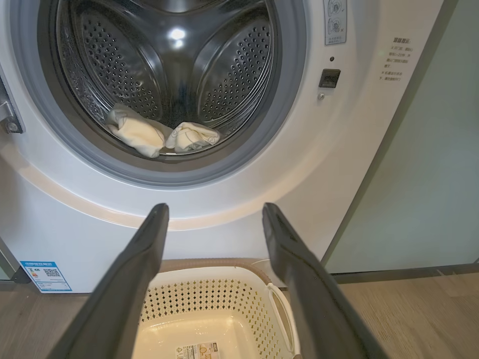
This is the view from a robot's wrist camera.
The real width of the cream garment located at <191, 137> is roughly 0.048 meters.
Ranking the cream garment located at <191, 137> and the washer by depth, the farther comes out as the cream garment.
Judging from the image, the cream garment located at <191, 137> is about 0.094 meters long.
